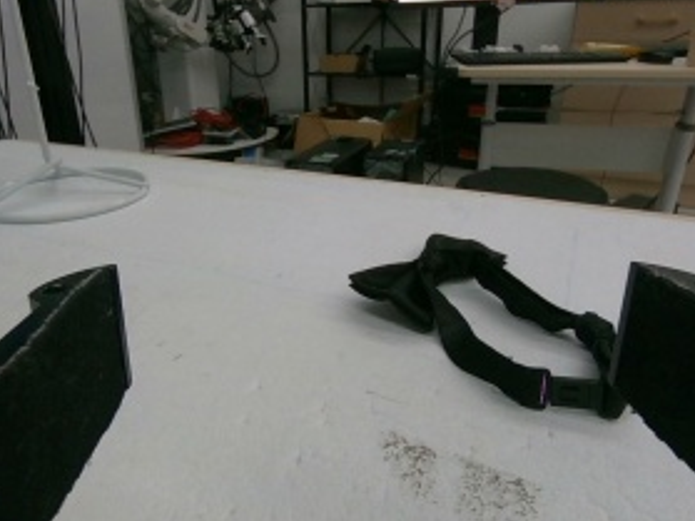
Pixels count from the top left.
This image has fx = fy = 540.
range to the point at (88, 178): 48.8 cm.
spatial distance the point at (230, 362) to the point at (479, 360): 10.1 cm.
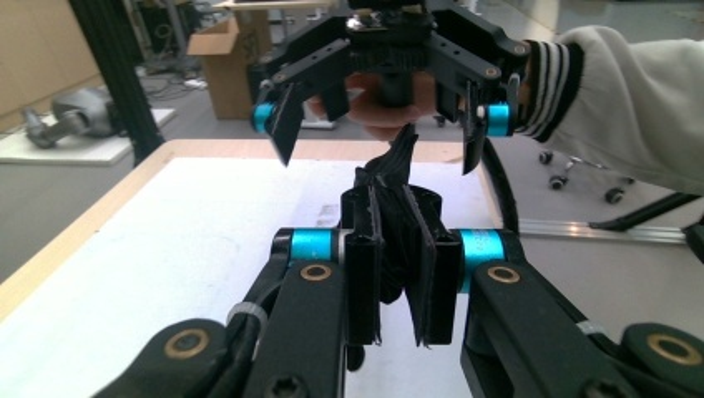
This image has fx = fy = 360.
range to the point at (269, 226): 45.9 cm.
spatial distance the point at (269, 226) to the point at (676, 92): 41.7 cm.
